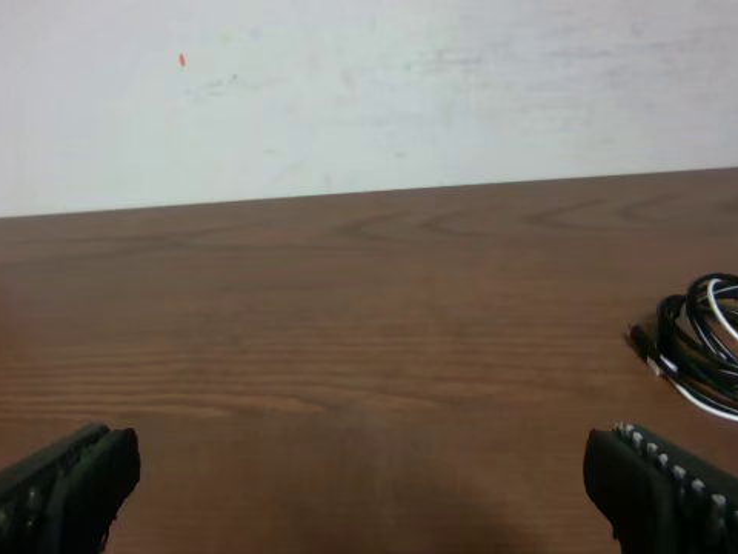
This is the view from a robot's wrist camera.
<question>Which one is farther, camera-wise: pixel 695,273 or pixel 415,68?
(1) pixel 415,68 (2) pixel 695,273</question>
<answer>(1) pixel 415,68</answer>
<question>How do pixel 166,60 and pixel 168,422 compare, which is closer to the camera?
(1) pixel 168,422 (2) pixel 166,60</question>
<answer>(1) pixel 168,422</answer>
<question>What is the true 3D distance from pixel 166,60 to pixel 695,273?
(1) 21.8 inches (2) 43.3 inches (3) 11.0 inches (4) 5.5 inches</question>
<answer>(1) 21.8 inches</answer>
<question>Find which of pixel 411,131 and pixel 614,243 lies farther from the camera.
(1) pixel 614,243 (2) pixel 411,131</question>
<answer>(2) pixel 411,131</answer>
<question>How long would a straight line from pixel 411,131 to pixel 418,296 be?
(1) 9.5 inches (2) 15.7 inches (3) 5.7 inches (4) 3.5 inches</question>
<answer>(1) 9.5 inches</answer>
